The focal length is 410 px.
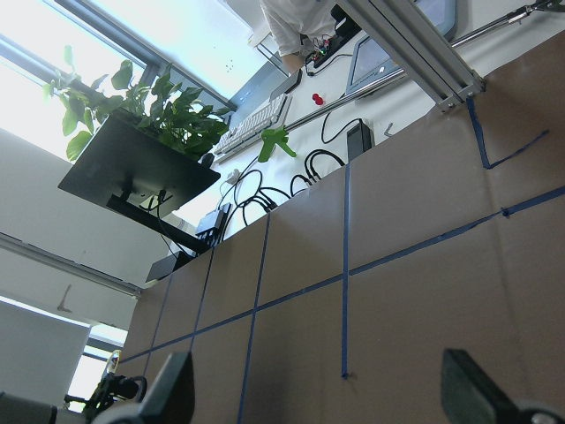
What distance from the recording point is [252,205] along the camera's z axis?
44.36 inches

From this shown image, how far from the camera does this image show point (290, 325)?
69.8 cm

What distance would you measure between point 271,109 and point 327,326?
2.981 ft

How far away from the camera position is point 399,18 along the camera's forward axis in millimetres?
521

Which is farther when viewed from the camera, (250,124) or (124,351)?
(250,124)

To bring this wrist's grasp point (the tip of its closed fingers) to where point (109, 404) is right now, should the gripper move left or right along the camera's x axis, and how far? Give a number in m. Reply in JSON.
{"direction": "left", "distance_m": 0.262}

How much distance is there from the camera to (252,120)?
57.88 inches

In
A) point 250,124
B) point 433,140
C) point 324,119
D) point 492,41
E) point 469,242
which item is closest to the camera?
point 469,242

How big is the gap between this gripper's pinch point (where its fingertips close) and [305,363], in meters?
0.50

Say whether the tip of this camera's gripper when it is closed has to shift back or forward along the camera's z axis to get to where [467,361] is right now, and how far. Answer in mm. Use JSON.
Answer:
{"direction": "back", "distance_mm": 28}

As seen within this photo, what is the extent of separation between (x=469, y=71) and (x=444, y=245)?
25.1cm

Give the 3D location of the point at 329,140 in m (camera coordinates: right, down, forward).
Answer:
(0.113, -0.177, 1.022)

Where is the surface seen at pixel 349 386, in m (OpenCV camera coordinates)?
(0.086, 0.232, 0.546)

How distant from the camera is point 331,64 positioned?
4.003 ft

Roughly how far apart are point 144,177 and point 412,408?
3.059 ft

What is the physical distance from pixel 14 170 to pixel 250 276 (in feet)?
7.16

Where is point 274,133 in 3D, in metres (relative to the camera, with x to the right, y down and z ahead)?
(-0.024, -0.203, 1.067)

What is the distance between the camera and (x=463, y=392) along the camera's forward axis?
12.6 centimetres

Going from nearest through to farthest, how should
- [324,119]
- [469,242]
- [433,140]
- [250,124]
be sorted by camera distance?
1. [469,242]
2. [433,140]
3. [324,119]
4. [250,124]

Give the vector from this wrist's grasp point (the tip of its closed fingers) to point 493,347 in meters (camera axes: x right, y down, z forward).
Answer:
(0.205, 0.083, 0.265)

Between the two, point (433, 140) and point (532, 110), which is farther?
point (433, 140)

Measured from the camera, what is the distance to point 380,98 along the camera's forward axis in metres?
0.94

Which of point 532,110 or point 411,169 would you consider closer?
point 532,110

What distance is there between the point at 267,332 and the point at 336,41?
911 mm

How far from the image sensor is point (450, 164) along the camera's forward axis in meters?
0.58

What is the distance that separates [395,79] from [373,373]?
0.59 metres

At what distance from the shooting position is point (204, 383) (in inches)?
32.69
